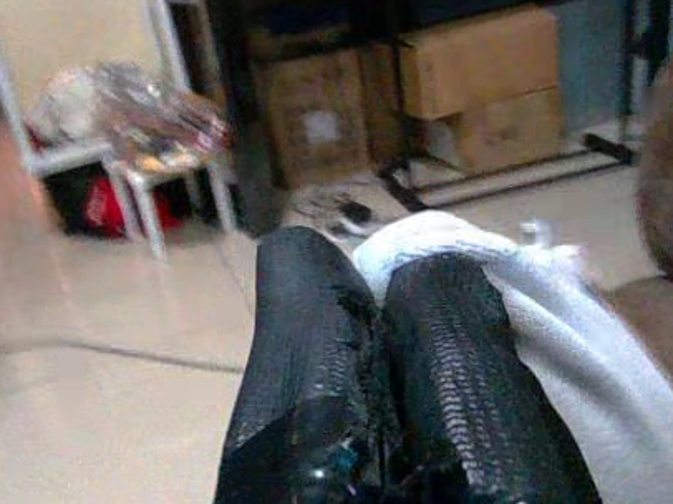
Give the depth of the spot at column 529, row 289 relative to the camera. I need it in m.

0.09 m.

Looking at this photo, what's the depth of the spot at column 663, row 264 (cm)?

63 cm.

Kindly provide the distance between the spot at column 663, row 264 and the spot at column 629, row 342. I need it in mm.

593 mm.

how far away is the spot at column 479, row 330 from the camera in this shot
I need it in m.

0.07 m.

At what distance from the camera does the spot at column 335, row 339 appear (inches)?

3 in.

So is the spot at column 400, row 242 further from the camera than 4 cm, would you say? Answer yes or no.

Yes.

